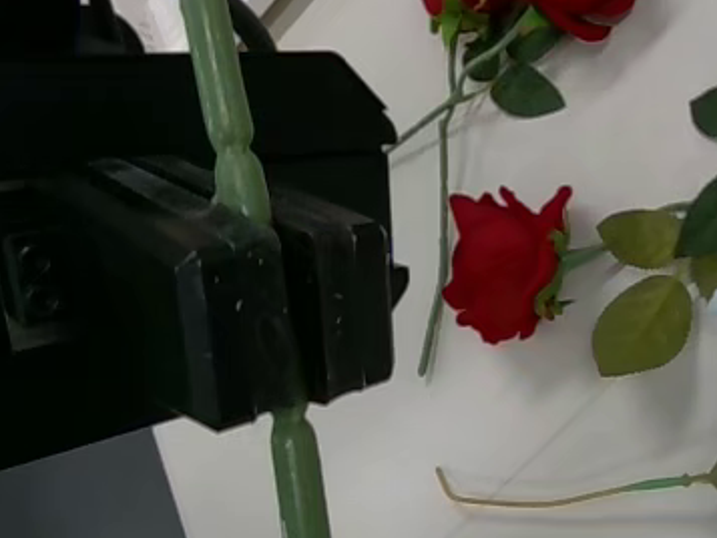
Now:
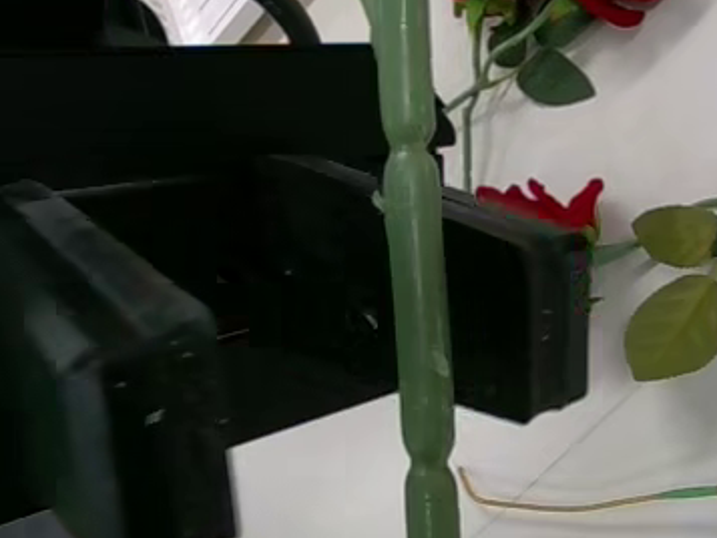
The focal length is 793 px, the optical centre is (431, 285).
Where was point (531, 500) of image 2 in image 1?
[506, 498]
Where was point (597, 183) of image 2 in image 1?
[566, 190]
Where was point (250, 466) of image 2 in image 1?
[235, 473]
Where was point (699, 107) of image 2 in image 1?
[663, 116]
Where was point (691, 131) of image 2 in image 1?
[656, 139]
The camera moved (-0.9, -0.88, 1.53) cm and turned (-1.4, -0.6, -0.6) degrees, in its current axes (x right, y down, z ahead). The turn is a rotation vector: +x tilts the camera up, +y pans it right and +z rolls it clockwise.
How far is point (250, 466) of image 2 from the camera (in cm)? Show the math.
Same point in image 1: (235, 473)
Lens distortion: small
Corrected for the turn = (235, 473) rotated by (1.4, 0.6, 0.6) degrees = (243, 450)
Disparity in y = 450 - 466 = -16 px
Pixels from centre = 450 - 285 = 165 px
Depth = (focal length * move down - pixels from centre * move ahead) / disparity = (793 * (-0.88) - 165 * 1.53) / (-16) = (-697.84 - 252.45) / (-16) = -950.29 / (-16) = 59.4 cm
